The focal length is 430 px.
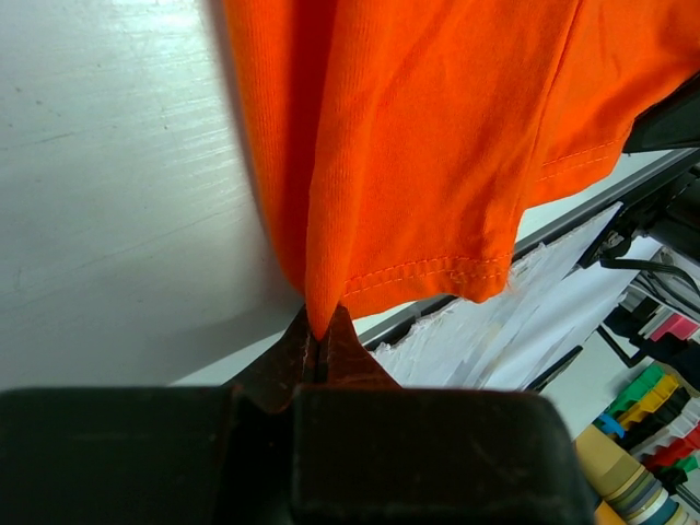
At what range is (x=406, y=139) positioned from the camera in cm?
12.0

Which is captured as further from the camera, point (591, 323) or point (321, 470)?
point (591, 323)

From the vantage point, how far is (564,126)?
0.557 feet

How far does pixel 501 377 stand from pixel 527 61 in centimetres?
51.5

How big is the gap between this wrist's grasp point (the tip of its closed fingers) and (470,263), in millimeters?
58

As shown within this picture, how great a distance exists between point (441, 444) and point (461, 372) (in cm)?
36.4

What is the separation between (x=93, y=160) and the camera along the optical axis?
0.075 meters

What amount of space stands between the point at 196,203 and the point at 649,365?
9.845ft

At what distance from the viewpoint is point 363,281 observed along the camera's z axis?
14.7 cm

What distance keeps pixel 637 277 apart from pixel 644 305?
361mm

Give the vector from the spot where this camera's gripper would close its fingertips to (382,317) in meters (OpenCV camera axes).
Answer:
(0.024, 0.006, 0.045)

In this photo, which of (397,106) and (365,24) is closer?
(365,24)

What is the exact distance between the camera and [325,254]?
0.116 meters

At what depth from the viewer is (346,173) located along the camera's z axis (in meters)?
0.103

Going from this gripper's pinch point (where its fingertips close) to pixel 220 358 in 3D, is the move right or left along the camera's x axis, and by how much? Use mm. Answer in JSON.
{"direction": "left", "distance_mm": 34}

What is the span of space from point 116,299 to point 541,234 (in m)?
0.233

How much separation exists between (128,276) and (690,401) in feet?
9.861

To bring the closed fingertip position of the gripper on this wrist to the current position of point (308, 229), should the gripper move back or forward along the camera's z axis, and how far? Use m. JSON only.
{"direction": "back", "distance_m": 0.036}

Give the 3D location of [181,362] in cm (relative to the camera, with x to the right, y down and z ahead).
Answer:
(-4.8, 2.8, 12.7)

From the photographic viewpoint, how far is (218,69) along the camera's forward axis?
78mm

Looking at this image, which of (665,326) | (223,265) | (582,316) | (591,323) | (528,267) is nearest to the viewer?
(223,265)

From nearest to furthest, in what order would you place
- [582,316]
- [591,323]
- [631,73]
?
[631,73]
[582,316]
[591,323]

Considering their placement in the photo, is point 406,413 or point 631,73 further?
point 631,73

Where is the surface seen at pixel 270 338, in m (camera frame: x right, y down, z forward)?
(-0.024, 0.025, 0.148)

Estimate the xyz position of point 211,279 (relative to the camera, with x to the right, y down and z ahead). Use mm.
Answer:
(-34, 3, 112)

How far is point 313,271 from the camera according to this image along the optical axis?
0.390ft

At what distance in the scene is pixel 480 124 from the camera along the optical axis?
130 mm
